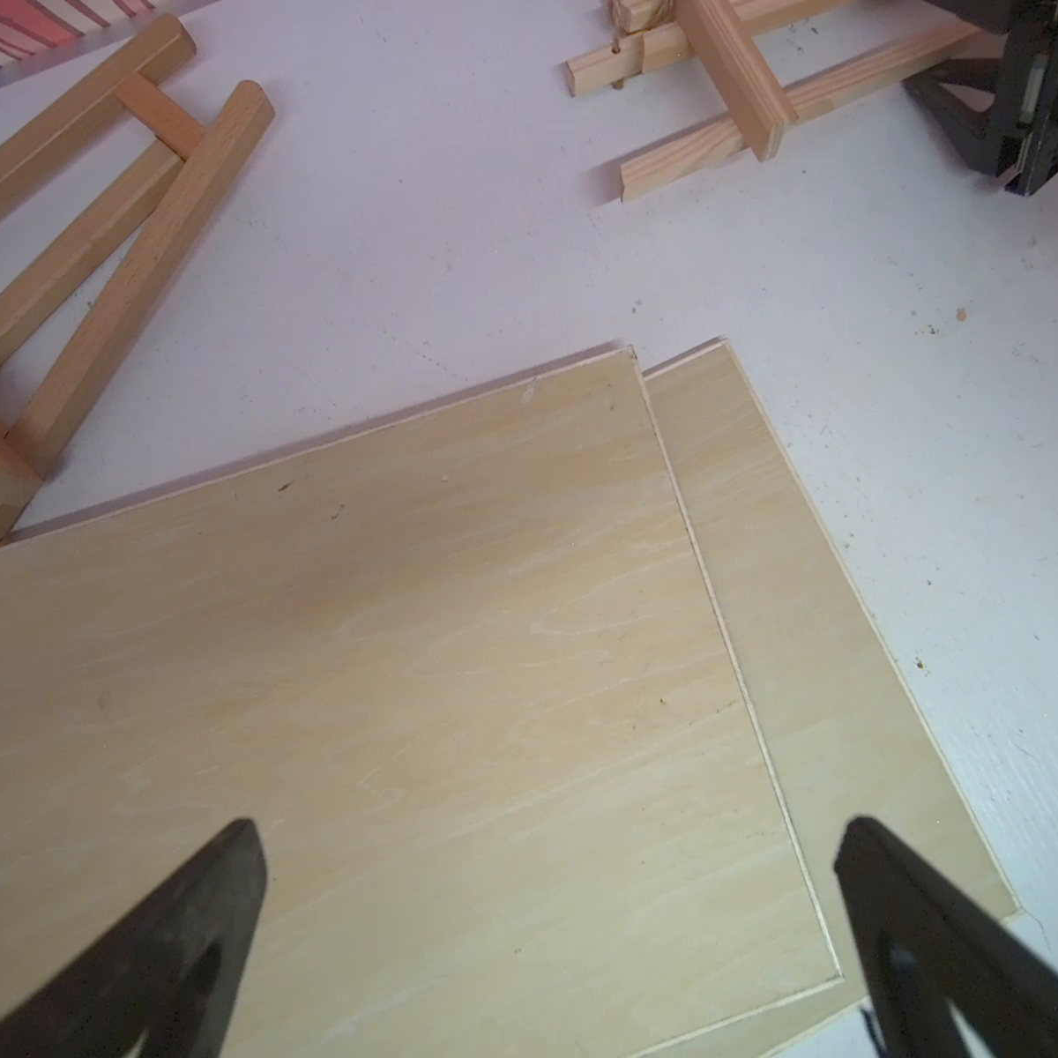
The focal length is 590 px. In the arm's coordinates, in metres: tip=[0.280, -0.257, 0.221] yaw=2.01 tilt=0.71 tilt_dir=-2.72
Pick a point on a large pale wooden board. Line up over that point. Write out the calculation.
Large pale wooden board: at (391, 644)
Spot straight below the gripper: (545, 733)
Offset right in the image ≈ -0.080 m
Offset up in the image ≈ 0.042 m
Image right, in the arm's axes = (cos(yaw), sin(yaw)) = (cos(2.01), sin(2.01)) = (-0.425, 0.905)
Image up, in the arm's axes = (-sin(yaw), cos(yaw)) = (-0.905, -0.425)
Move = offset right × image right + offset up × image up = -0.080 × (-0.425, 0.905) + 0.042 × (-0.905, -0.425) = (-0.004, -0.090) m
Goal = tip + move = (0.280, -0.257) + (-0.004, -0.090) = (0.276, -0.347) m
Length of the move = √((-0.004)² + (-0.090)²) = 0.090 m
Lined up to begin with (within 0.02 m)? 0.090 ≥ 0.02, so no
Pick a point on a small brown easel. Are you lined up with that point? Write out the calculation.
Small brown easel: at (167, 192)
Spot straight below the gripper: (545, 733)
Offset right in the image ≈ -0.206 m
Offset up in the image ≈ 0.270 m
Image right, in the arm's axes = (cos(yaw), sin(yaw)) = (cos(2.01), sin(2.01)) = (-0.425, 0.905)
Image up, in the arm's axes = (-sin(yaw), cos(yaw)) = (-0.905, -0.425)
Move = offset right × image right + offset up × image up = -0.206 × (-0.425, 0.905) + 0.270 × (-0.905, -0.425) = (-0.157, -0.301) m
Goal = tip + move = (0.280, -0.257) + (-0.157, -0.301) = (0.123, -0.558) m
Length of the move = √((-0.157)² + (-0.301)²) = 0.339 m
Lined up (within 0.02 m)? 0.339 ≥ 0.02, so no
